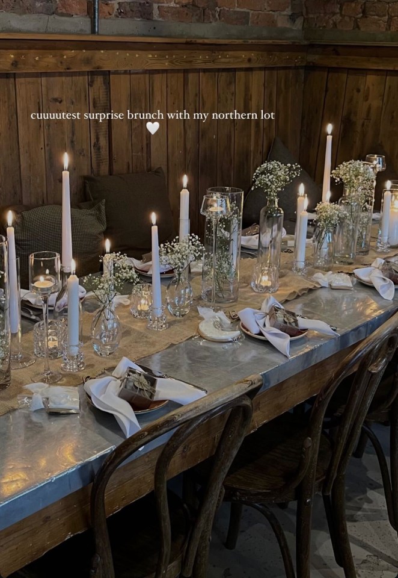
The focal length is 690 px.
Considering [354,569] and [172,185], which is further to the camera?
[172,185]

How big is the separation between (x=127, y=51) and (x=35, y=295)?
1.83 meters

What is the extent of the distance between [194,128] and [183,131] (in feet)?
0.28

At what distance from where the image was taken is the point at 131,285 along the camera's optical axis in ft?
7.79

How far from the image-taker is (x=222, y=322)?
80.2 inches

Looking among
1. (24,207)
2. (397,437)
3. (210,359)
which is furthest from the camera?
(24,207)

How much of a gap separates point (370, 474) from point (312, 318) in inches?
36.8

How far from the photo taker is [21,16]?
3.10 meters

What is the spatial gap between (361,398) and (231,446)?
0.52m

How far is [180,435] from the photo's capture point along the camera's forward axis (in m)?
1.30

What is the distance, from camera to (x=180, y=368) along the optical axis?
178 centimetres

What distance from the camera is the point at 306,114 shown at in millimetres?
4656

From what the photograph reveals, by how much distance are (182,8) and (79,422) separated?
9.54ft

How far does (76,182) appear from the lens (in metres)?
3.47

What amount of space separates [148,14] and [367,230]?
1.73 metres

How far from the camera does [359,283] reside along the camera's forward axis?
249cm

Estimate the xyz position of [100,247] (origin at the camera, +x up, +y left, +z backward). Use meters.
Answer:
(0.20, 0.47, -3.32)

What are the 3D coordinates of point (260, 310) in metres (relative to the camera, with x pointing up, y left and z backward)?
(-0.07, -0.18, -2.07)

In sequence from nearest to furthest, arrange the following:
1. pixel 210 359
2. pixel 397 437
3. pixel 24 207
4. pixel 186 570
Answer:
pixel 186 570 → pixel 210 359 → pixel 397 437 → pixel 24 207

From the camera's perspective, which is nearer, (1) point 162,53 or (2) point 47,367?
(2) point 47,367

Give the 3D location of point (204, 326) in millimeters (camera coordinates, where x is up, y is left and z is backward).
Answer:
(-109, -15, -2014)

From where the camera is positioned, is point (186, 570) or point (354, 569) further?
point (354, 569)

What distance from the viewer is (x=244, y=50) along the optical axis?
4.05 m
